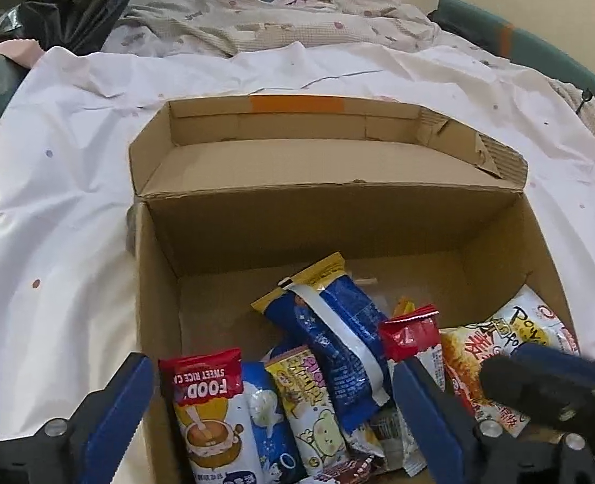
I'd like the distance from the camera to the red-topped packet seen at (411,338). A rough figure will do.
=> Around 18 centimetres
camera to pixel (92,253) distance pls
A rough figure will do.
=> Around 28 centimetres
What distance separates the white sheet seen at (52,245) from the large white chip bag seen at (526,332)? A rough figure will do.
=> Around 42 centimetres
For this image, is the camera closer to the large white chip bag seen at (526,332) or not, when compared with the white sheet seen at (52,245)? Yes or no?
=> Yes
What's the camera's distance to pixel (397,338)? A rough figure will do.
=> Around 18 centimetres
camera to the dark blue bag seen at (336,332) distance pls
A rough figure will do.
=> Around 19 centimetres
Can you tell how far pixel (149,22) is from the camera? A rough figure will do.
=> Around 71 centimetres
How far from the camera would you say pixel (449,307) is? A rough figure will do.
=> Around 28 centimetres
